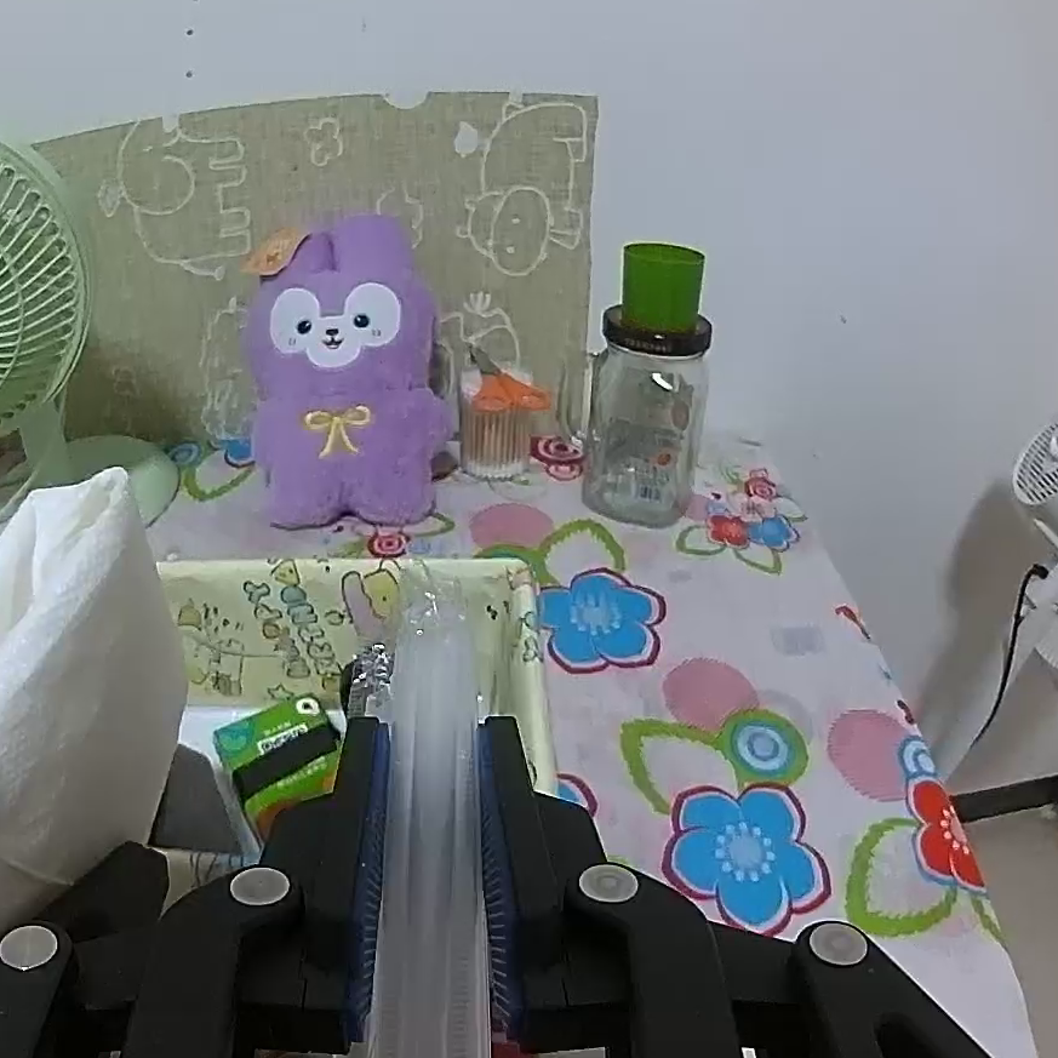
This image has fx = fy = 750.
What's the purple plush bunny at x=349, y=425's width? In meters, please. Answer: It measures about 0.121 m.
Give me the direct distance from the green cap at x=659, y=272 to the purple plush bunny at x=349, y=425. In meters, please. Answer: They're about 0.222 m apart.
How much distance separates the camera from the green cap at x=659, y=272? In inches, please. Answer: It's 16.4 in away.
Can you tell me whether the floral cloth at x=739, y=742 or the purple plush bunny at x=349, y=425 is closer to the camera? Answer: The floral cloth, it seems.
